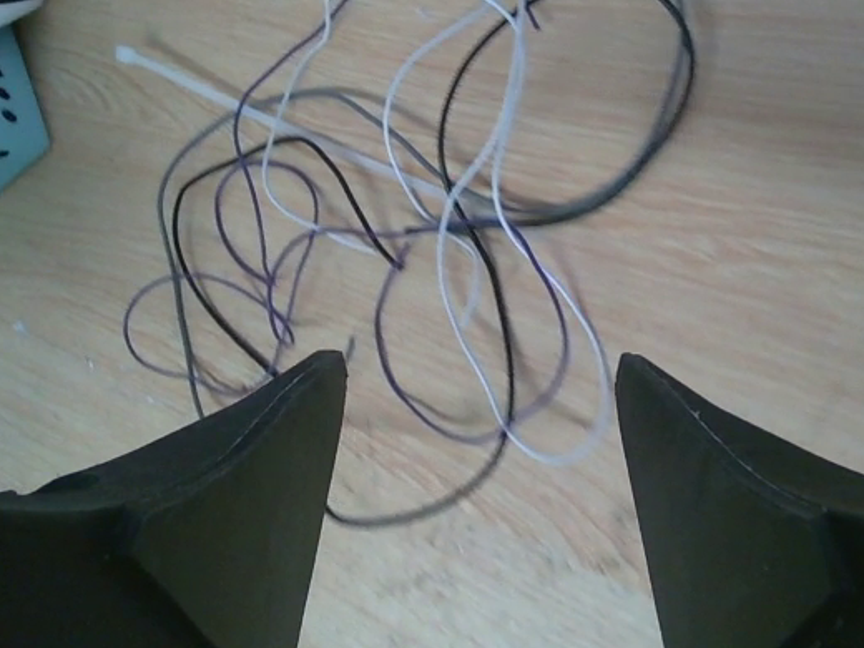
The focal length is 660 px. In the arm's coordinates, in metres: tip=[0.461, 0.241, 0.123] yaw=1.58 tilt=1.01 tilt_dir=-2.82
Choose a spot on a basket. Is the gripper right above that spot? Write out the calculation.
Basket: pixel (5, 137)
Going straight down, the gripper lands at: (612, 352)
Error right in the picture: about -0.327 m
Error up in the picture: about 0.116 m
Picture right, in the arm's axes = (cos(yaw), sin(yaw)) = (cos(1.58), sin(1.58)) = (-0.009, 1.000)
Picture up, in the arm's axes = (-sin(yaw), cos(yaw)) = (-1.000, -0.009)
Move = error right * picture right + error up * picture up = -0.327 * (-0.009, 1.000) + 0.116 * (-1.000, -0.009) = (-0.113, -0.328) m
New position = tip + move = (0.461, 0.241) + (-0.113, -0.328) = (0.348, -0.087) m
Length of the move = sqrt((-0.113)^2 + (-0.328)^2) = 0.347 m
Lined up (within 0.02 m)? 0.347 >= 0.02, so no
